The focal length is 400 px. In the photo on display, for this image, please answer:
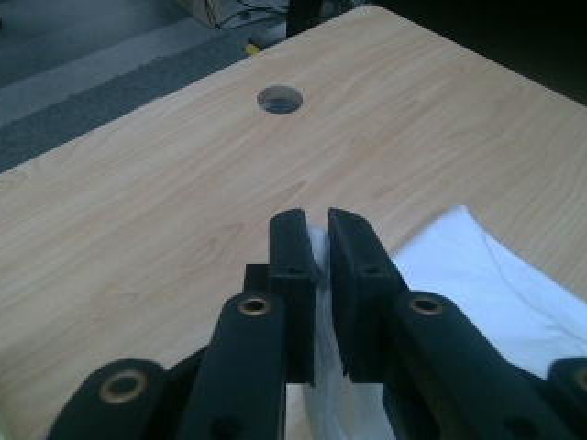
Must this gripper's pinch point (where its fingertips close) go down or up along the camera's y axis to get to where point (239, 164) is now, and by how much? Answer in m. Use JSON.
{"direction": "up", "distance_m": 0.060}

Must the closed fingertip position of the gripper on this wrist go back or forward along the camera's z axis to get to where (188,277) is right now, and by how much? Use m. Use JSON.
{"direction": "forward", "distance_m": 0.186}

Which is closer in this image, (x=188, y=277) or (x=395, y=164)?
(x=188, y=277)

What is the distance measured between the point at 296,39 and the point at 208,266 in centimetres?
33.6

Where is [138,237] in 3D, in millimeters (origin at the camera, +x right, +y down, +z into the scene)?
(-127, 14, 318)

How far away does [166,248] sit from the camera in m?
0.314

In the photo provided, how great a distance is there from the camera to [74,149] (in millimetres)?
371

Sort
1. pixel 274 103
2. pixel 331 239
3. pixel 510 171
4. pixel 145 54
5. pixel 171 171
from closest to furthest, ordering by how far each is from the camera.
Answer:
pixel 331 239 → pixel 171 171 → pixel 510 171 → pixel 274 103 → pixel 145 54

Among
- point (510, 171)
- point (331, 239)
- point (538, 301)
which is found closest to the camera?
point (331, 239)

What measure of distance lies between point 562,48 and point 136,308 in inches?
24.29

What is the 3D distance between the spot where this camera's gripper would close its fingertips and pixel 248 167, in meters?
0.266

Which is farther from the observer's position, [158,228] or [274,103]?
[274,103]

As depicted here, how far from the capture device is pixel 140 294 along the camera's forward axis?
29.0 cm

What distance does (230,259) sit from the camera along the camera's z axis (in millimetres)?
312

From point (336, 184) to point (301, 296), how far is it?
0.956 ft

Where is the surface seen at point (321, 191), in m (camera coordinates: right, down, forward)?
(0.025, -0.025, 0.358)

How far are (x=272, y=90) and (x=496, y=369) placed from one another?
1.378 feet

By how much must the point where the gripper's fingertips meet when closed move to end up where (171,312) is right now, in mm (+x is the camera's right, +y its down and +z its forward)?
(-92, 59, 169)

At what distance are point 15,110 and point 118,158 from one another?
1202 mm

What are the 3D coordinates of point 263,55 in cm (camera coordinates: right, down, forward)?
(-3.7, -19.8, 47.9)

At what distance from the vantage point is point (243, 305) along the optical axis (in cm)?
7.2

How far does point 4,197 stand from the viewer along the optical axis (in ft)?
1.094

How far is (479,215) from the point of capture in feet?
1.155

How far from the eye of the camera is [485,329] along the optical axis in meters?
0.290

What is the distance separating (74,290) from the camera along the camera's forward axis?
11.34 inches

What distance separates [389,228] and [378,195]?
3.6 cm

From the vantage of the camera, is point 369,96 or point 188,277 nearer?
point 188,277
